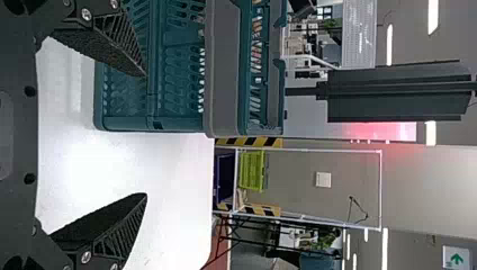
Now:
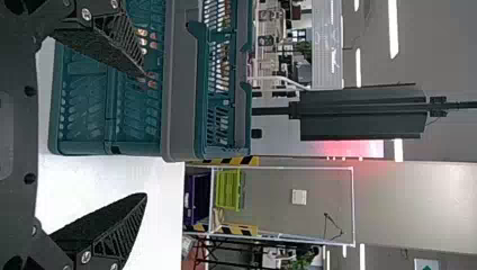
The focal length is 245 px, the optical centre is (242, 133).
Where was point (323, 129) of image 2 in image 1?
[352, 111]
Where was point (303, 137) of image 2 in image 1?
[330, 119]
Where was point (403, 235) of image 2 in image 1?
[433, 222]
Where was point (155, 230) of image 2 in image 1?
[189, 206]
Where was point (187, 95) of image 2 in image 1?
[230, 68]
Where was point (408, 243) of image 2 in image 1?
[437, 230]
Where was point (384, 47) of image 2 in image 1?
[420, 22]
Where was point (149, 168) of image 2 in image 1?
[182, 146]
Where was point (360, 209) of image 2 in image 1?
[387, 194]
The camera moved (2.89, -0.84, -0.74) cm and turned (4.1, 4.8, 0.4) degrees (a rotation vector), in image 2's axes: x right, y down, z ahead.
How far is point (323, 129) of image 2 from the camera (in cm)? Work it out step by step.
Match in image 1: (352, 111)
Lens distortion: small
Without the rotation = (352, 111) rotated by (-4.1, -4.8, -0.4) degrees = (328, 128)
Disparity in x = 328 - 323 = 5 px, too small to triangulate
Estimated depth ≈ 154.7 cm
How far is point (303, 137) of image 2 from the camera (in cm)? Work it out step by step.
Match in image 1: (330, 119)
Lens distortion: small
Without the rotation = (330, 119) rotated by (-4.1, -4.8, -0.4) degrees = (307, 136)
Disparity in x = 307 - 303 = 4 px, too small to triangulate
Estimated depth ≈ 160.6 cm
